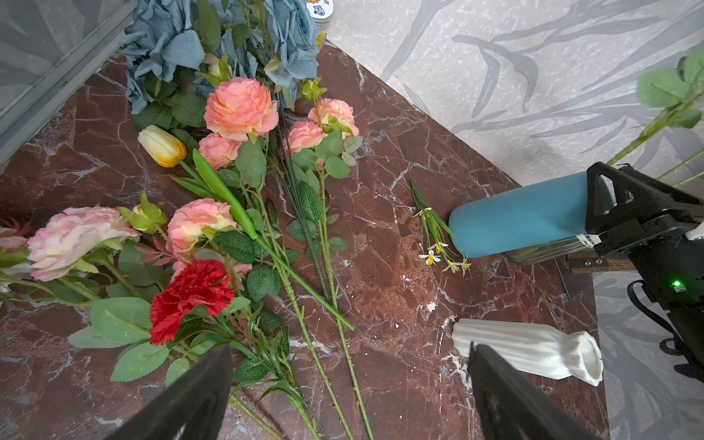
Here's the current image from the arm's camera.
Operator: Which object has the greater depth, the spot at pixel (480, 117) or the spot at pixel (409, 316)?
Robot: The spot at pixel (480, 117) is further.
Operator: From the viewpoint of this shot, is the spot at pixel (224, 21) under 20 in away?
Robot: Yes.
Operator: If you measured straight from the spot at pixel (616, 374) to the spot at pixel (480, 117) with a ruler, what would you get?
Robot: That's roughly 28.5 in.
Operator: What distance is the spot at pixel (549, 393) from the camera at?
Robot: I'd estimate 20.0 in.
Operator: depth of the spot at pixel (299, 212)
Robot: Somewhere near 13.4 in.
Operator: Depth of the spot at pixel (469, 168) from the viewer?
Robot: I'd say 22.4 in.
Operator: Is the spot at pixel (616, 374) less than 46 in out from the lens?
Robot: Yes.
